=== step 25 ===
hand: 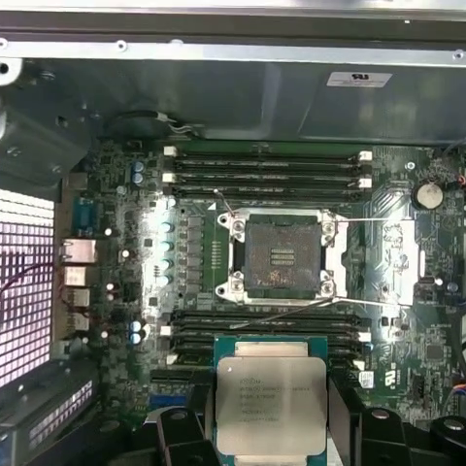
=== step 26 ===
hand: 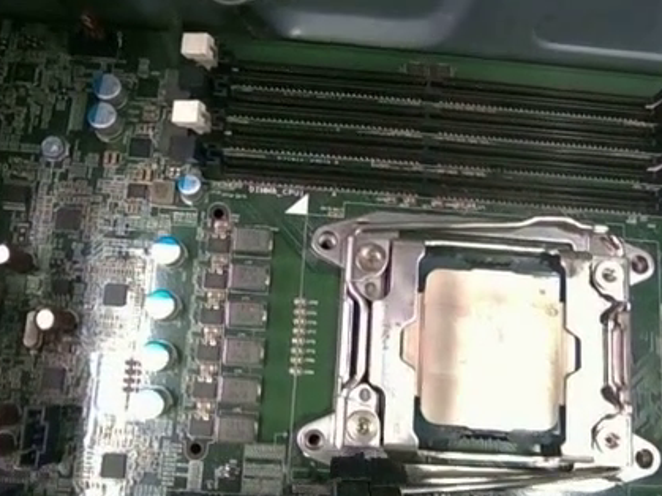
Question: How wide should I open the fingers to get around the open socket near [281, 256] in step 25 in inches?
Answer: 3.4

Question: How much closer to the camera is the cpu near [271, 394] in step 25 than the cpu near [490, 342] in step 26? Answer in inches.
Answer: 1.2

